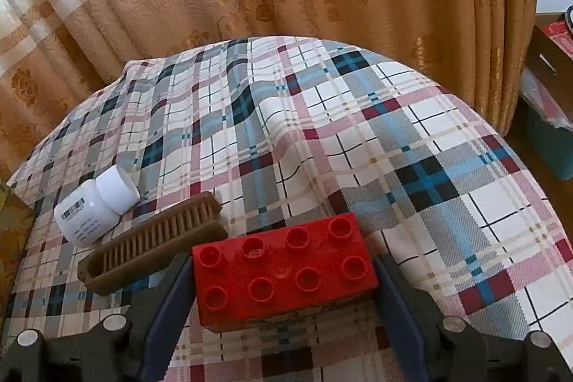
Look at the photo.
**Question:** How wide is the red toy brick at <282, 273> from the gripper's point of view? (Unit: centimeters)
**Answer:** I'd put it at 3.0 centimeters.

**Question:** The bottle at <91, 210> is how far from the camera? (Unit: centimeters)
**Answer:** Depth: 17.1 centimeters.

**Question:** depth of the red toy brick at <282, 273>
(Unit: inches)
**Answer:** Approximately 4.1 inches.

